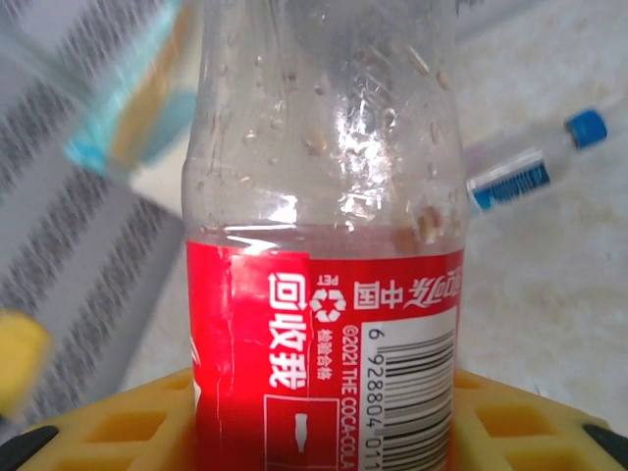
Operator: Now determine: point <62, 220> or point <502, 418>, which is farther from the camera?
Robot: Point <62, 220> is further away.
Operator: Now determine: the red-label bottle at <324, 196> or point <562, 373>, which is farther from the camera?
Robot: Point <562, 373> is further away.
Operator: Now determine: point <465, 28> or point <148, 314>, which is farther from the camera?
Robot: Point <148, 314> is further away.
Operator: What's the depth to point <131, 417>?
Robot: The depth is 6.8 cm.
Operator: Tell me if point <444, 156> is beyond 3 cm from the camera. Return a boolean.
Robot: true
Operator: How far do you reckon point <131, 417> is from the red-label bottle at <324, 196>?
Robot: Approximately 5.2 cm.
